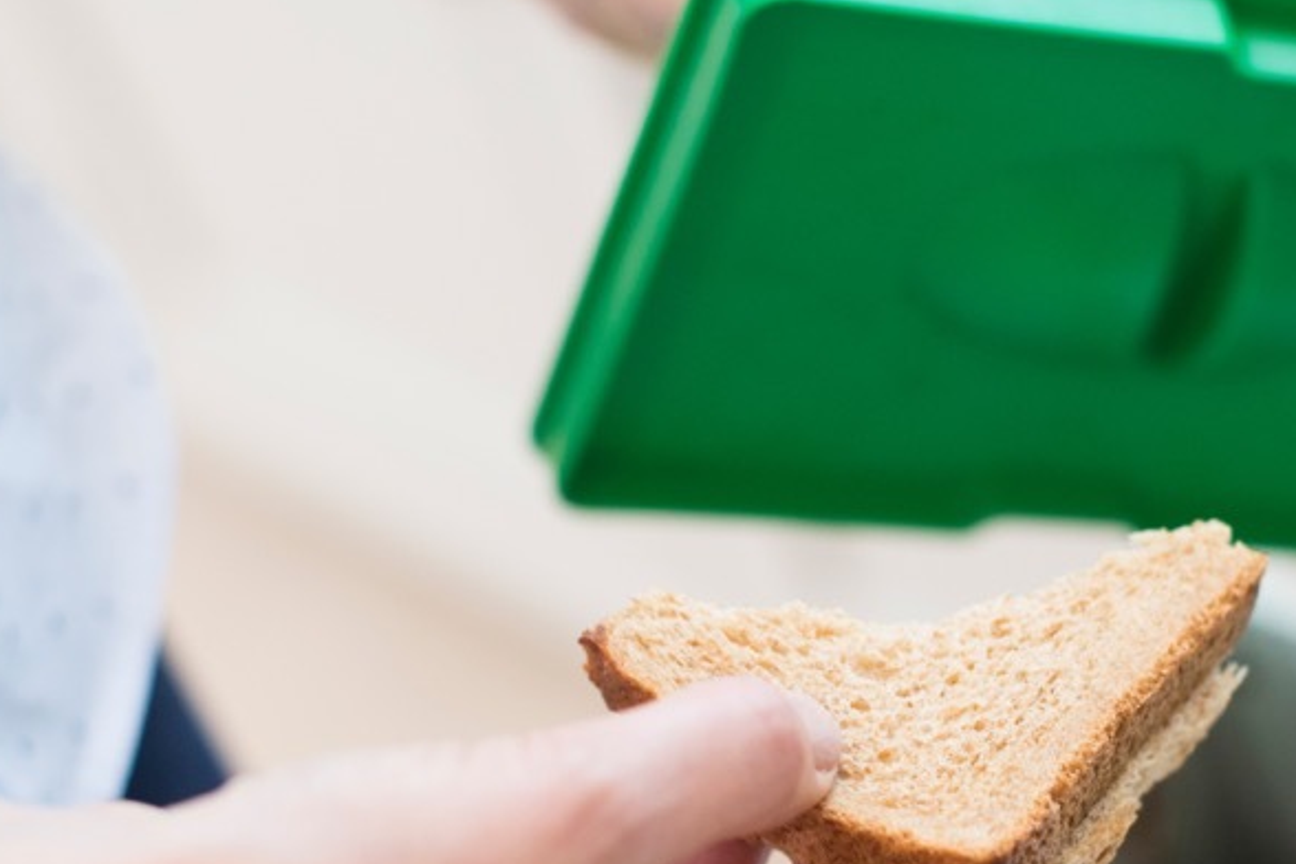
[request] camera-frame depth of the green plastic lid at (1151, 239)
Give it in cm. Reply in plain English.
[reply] That's 56.8 cm.
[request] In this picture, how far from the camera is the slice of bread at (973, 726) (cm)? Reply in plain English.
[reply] It's roughly 50.4 cm from the lens.
